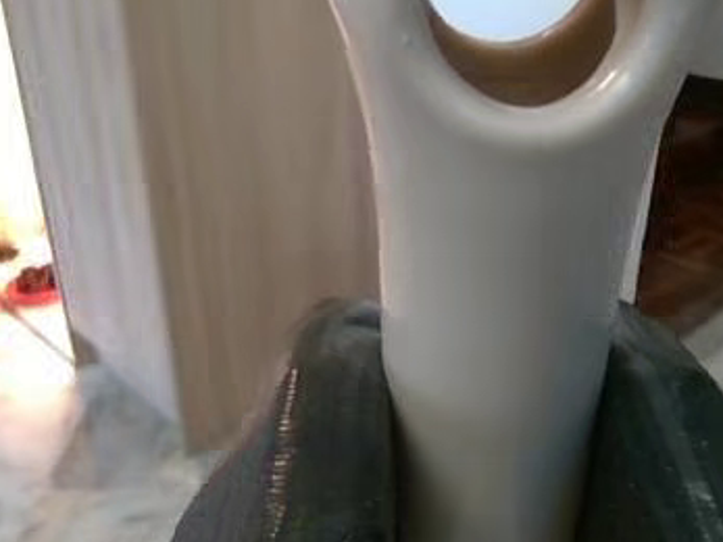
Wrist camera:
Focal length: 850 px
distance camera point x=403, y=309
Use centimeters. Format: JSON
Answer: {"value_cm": 7.1}
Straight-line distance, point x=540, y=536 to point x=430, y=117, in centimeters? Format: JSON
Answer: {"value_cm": 4.3}
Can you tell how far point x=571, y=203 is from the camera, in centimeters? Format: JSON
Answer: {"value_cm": 6.2}
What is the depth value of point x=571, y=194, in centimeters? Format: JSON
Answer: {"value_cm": 6.2}
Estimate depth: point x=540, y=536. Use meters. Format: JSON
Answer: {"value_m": 0.080}
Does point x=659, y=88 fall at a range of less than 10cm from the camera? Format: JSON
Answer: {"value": true}
